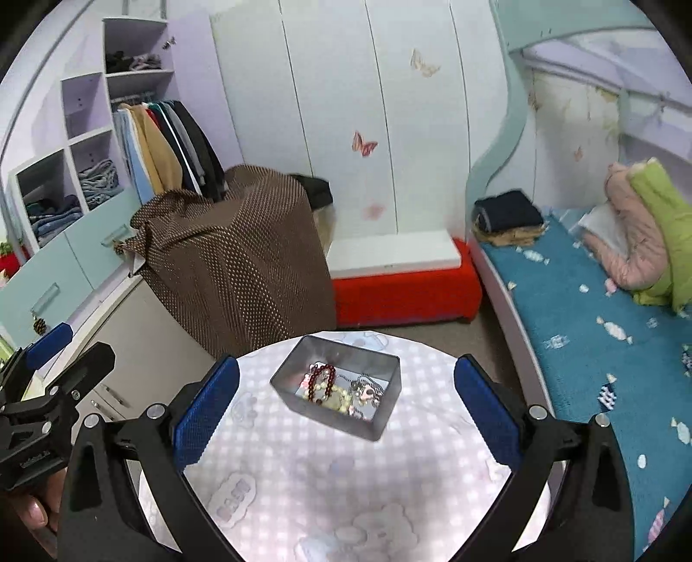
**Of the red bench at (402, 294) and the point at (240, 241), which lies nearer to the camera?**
point at (240, 241)

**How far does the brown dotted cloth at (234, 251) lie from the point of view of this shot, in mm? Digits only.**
657

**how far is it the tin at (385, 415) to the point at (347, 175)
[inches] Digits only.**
46.4

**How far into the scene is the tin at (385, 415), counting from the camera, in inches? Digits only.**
11.4

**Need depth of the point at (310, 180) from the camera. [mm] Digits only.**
1099

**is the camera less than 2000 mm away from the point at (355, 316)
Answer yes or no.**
Yes

